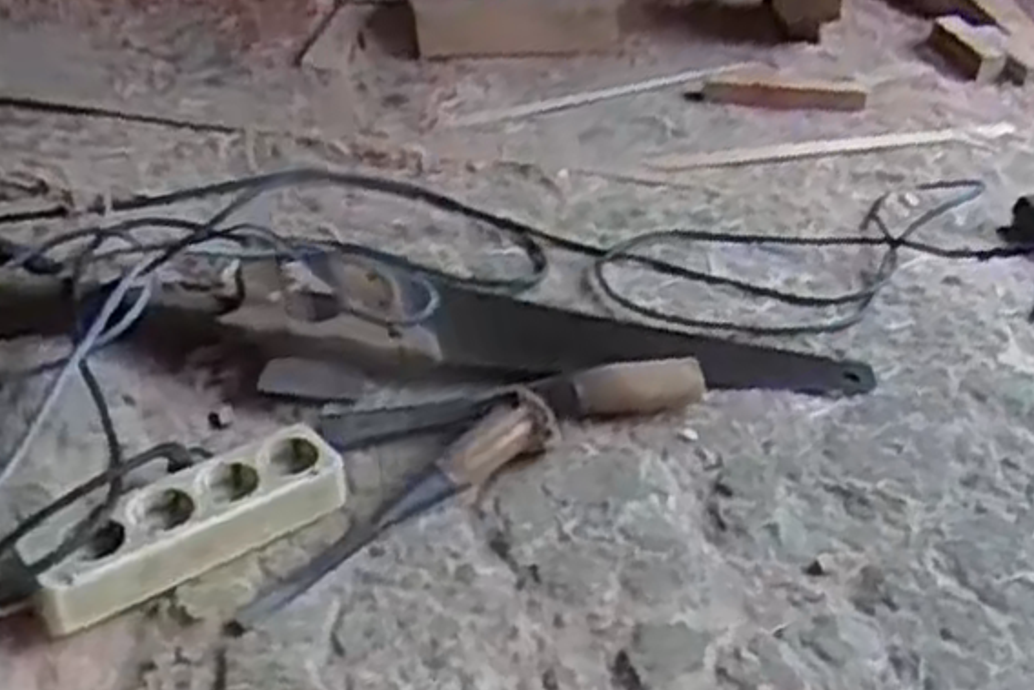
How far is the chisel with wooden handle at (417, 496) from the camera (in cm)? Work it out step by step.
Edges: (246, 631), (545, 400)
Physical size ~ 25.2 cm
Size in the image = sqrt((545 - 246)**2 + (631 - 400)**2) = 378 px
Focal length ~ 1310 px
Depth = focal length * physical size / size in the image = 1310 * 25.2 / 378 = 87.3 cm
